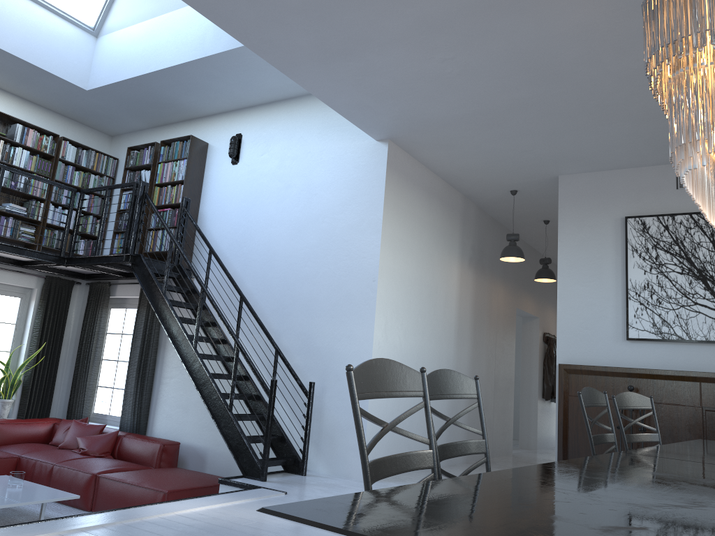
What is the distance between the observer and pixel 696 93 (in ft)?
6.85

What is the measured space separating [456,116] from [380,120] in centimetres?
72

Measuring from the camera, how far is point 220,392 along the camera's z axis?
18.5ft

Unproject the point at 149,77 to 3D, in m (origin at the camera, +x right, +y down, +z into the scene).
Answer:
(-2.34, -1.86, 6.96)

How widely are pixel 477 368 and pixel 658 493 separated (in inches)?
269

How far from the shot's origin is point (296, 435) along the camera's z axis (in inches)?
240

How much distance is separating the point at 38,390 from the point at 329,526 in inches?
318

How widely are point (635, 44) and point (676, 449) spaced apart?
9.03 ft

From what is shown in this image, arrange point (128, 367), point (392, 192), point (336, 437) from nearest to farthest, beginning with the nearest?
point (336, 437) < point (392, 192) < point (128, 367)

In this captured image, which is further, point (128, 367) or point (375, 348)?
point (128, 367)

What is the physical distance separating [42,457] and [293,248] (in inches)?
133

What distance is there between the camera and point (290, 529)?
12.0 feet

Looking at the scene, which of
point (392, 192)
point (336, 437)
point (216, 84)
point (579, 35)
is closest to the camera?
point (579, 35)

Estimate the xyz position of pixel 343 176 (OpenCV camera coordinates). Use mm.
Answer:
(-143, -706, 6515)

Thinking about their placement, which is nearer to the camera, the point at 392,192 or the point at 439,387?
the point at 439,387

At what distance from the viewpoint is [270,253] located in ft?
22.3

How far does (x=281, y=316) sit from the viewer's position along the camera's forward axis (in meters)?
6.53

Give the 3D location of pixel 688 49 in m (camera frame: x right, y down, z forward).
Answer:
(1.10, -0.64, 2.06)

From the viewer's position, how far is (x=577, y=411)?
20.5ft

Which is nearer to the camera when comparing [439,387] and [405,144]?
[439,387]

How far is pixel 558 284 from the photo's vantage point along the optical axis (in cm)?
669

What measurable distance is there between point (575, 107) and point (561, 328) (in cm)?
245

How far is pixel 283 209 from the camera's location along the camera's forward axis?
686 cm
